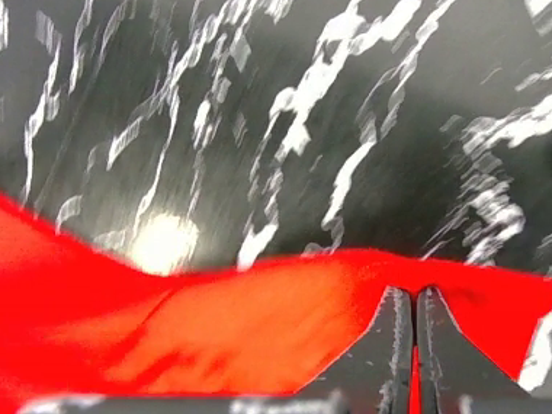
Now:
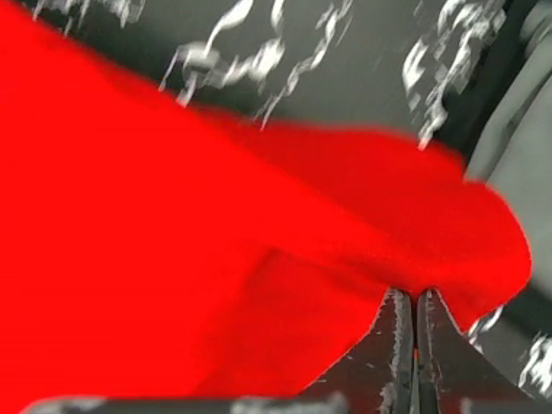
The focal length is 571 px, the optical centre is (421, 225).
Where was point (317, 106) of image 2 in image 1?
[453, 48]
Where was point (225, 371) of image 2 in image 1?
hidden
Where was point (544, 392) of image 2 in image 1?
out of view
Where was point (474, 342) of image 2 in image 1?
out of view
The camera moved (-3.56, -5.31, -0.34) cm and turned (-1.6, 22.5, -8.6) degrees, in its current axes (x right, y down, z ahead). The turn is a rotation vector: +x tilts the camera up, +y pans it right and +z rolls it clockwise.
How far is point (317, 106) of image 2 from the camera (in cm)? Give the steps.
Same point in image 1: (453, 48)
Lens distortion: small
With the camera's turn undone = (453, 48) rotated by (1.6, -22.5, 8.6) degrees = (251, 11)
Parallax in y = 11 - 106 = -95 px
Pixels from centre = 11 - 225 = -214 px
Depth = (focal length * move down - pixels from centre * move ahead) / parallax = (571 * (-5.31) - (-214) * (-0.34)) / (-95) = (-3032.01 - 72.76) / (-95) = -3104.77 / (-95) = 32.7 cm
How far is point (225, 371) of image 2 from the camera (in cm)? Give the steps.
Same point in image 1: hidden, so can't triangulate
Depth by eye: about 27.9 cm
